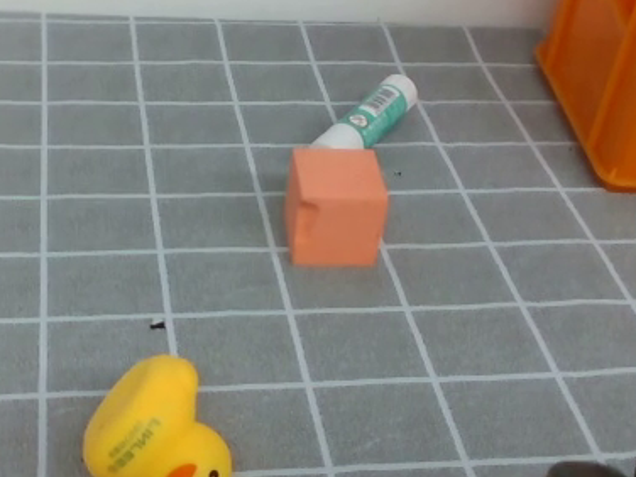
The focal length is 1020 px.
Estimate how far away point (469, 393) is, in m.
0.391
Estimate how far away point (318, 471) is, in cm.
35.7
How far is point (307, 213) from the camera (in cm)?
42.5
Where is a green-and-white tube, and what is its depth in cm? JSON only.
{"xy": [384, 107], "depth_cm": 51.8}
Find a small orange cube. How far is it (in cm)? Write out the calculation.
Pixel: (339, 200)
Endpoints: (333, 266), (339, 149)
Apparent size = √((339 - 333)² + (266 - 149)²) = 117 px
Real size ≈ 5.1 cm
Distance from the camera = focal length × real size / apparent size = 1020 × 5.1 / 117 = 44.5 cm
